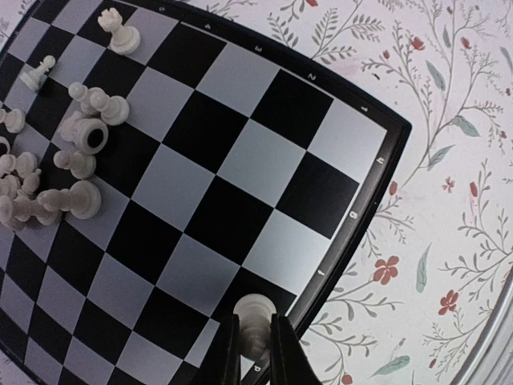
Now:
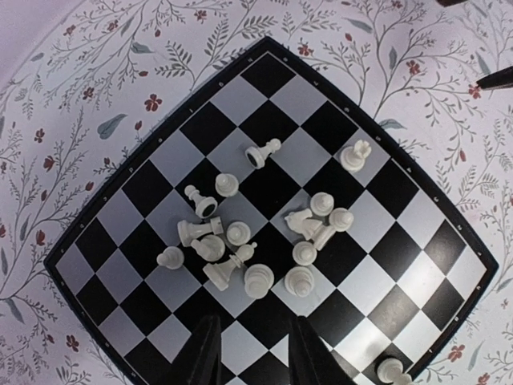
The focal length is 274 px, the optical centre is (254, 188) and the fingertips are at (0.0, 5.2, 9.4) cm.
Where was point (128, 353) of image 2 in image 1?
out of view
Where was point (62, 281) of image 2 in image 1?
out of view
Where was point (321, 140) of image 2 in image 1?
[94, 38]
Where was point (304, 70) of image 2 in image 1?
out of view
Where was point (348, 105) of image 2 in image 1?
out of view
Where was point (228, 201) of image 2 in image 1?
[19, 136]
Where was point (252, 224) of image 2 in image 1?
[38, 151]
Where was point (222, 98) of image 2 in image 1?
[17, 44]
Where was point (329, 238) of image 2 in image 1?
[95, 134]
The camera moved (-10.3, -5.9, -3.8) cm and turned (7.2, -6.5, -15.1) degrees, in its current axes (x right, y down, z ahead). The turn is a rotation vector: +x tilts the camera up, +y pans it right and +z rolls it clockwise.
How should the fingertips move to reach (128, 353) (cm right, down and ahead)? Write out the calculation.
Same point in image 1: out of view, so can't triangulate
Depth ≈ 17.0 cm
Right of the camera ≈ -9.7 cm
Down from the camera ≈ 12.7 cm
Offset = (right, down, depth) − fingertips = (-9.7, 12.7, 17.0) − (0.0, 5.2, 9.4) = (-9.7, 7.5, 7.6) cm
Would closing now pinch that exact spot? no
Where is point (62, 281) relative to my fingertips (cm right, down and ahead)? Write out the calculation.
Same point in image 1: out of view, so can't triangulate
Depth ≈ 18.3 cm
Right of the camera ≈ -16.2 cm
Down from the camera ≈ 7.9 cm
Offset = (right, down, depth) − fingertips = (-16.2, 7.9, 18.3) − (0.0, 5.2, 9.4) = (-16.2, 2.7, 8.9) cm
Would closing now pinch that exact spot? no
